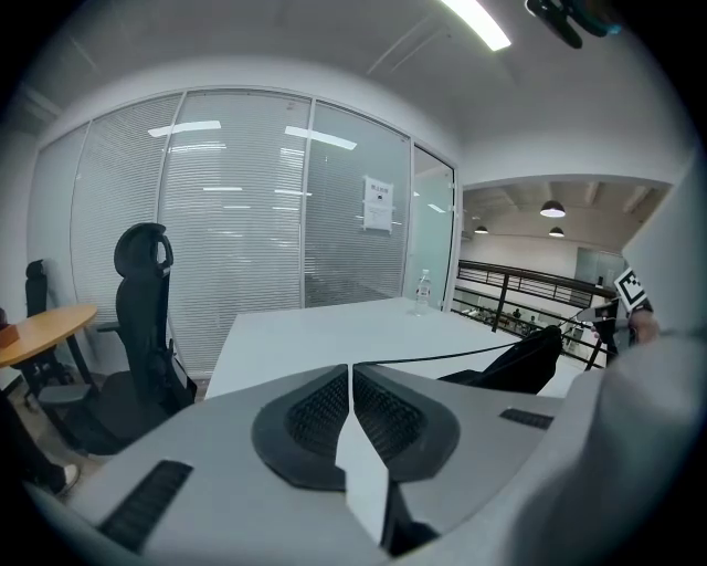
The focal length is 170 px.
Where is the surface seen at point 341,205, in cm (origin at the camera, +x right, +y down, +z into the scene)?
(-6.1, -62.7, 126.1)

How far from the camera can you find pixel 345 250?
4.438ft

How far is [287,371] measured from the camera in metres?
0.367

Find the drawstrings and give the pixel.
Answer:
[442, 357]

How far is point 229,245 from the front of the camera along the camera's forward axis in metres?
0.959

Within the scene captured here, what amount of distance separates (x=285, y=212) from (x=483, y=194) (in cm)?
452.3

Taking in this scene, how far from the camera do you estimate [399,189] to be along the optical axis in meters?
1.483

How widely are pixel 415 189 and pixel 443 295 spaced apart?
1.494m

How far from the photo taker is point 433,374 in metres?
0.369

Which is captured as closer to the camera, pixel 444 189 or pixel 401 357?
pixel 401 357

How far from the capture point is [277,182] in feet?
3.325

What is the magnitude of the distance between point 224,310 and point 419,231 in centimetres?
201.2

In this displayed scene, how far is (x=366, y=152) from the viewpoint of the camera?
124.8 cm

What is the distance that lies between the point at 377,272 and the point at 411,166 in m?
1.198

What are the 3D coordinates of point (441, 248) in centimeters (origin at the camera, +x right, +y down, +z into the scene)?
(120.9, -45.9, 200.1)

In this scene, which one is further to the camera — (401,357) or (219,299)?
(219,299)

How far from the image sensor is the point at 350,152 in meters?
1.192

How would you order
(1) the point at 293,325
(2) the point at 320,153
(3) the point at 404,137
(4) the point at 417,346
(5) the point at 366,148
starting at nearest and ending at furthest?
(4) the point at 417,346 → (1) the point at 293,325 → (2) the point at 320,153 → (5) the point at 366,148 → (3) the point at 404,137
